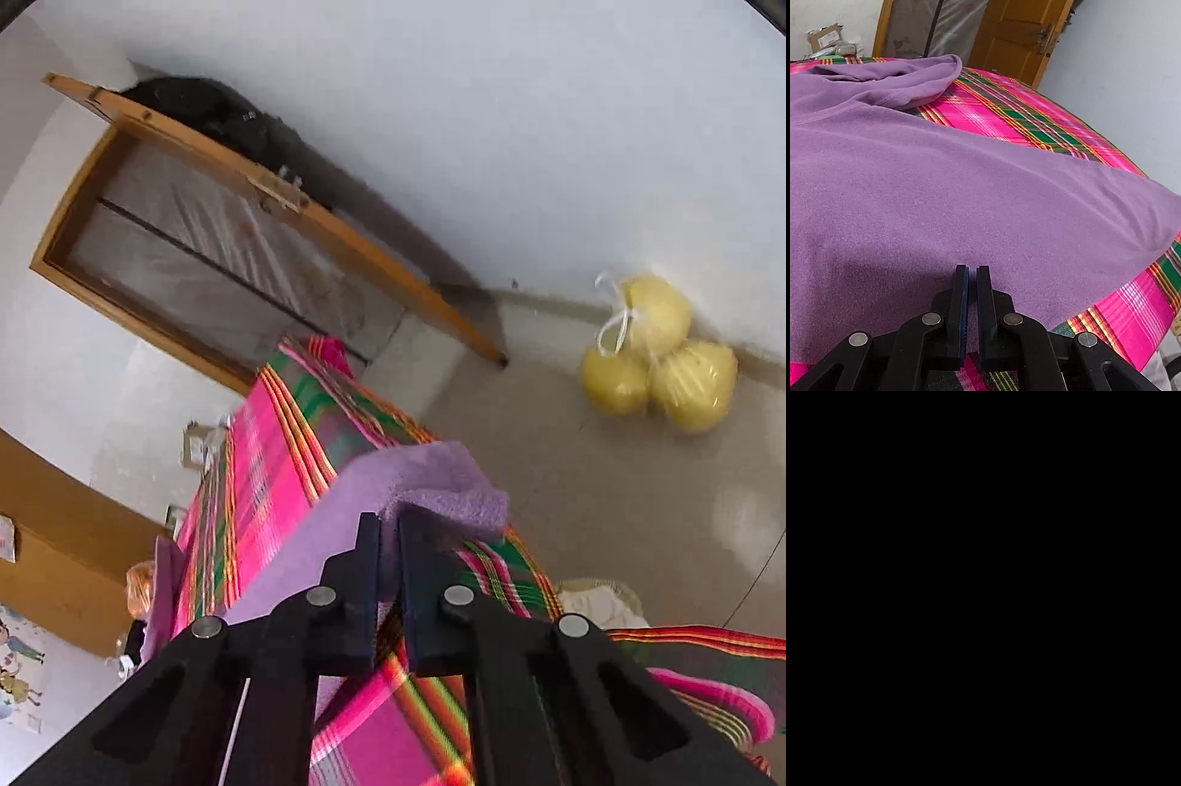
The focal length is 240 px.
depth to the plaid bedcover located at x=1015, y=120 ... 37.5 centimetres
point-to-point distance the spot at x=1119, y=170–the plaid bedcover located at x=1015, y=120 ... 19.0 centimetres
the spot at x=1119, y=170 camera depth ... 34.3 centimetres
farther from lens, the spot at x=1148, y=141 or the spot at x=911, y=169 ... The spot at x=1148, y=141
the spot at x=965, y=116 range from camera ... 32.0 centimetres
